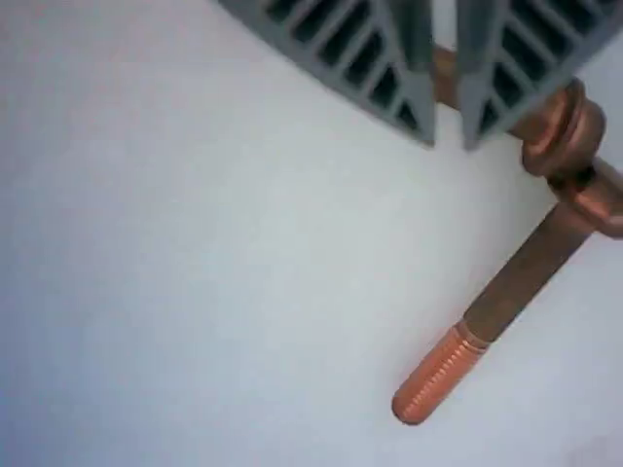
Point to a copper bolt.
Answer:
(554, 129)

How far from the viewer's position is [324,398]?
17.8 cm

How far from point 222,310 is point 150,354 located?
3.5 cm

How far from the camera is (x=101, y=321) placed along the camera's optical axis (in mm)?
197

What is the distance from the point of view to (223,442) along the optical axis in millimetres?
174

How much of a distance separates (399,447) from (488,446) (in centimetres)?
3.3

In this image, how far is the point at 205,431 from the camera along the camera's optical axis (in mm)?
176

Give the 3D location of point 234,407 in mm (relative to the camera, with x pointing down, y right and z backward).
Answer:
(72, -27, -179)

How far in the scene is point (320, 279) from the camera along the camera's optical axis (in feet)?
0.652

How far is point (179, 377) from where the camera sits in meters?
0.185

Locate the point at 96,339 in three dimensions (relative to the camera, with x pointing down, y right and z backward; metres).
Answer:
(0.048, -0.089, -0.194)

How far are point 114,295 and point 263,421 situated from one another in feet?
0.286

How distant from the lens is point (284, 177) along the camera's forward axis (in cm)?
22.1

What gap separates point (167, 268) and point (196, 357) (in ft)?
0.144

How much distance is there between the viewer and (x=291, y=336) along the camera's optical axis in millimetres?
189
